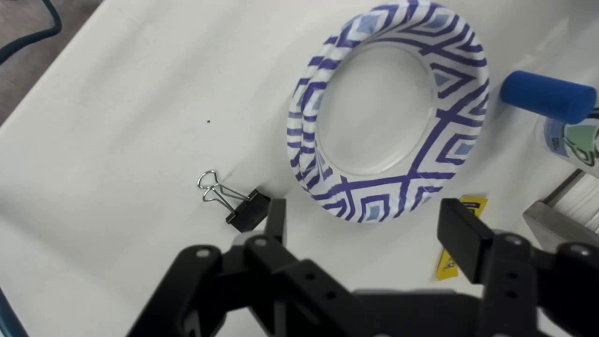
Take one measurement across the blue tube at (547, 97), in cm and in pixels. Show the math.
Real span ~ 3.0 cm
Opposite edges: (543, 115), (552, 77)
Span in the image = sqrt((552 - 543)**2 + (115 - 77)**2) = 39 px
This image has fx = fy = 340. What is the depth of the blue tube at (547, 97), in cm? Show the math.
Depth = focal length * real span / span in the image = 340 * 3.0 / 39 = 26.2 cm
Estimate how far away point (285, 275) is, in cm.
9.4
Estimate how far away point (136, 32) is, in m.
0.19
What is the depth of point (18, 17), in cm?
83.1
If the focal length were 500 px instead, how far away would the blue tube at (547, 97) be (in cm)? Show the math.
Depth = focal length * real span / span in the image = 500 * 3.0 / 39 = 38.5 cm
